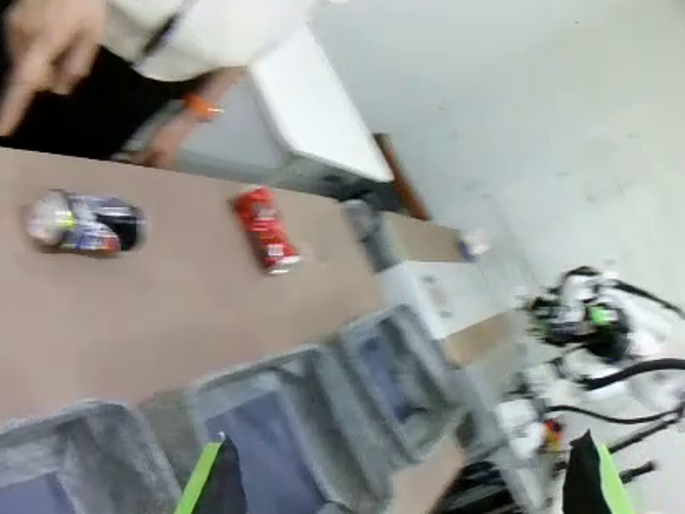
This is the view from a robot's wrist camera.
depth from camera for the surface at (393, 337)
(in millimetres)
about 1044 millimetres
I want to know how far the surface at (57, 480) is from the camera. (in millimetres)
about 409 millimetres
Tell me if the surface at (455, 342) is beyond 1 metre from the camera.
yes
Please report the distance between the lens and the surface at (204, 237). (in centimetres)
about 77.3 centimetres
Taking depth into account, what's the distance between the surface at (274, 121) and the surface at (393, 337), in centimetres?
about 50.5 centimetres
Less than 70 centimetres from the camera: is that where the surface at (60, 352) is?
yes
